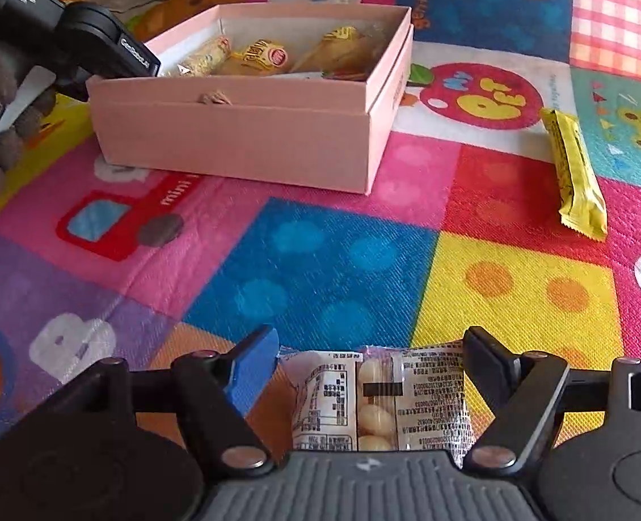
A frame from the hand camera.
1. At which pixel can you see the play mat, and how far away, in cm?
x=363, y=257, 20.9 centimetres
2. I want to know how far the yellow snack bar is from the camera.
21.9 centimetres
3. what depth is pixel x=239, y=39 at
37.5 centimetres
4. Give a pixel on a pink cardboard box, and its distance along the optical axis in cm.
x=249, y=134, 23.2 centimetres
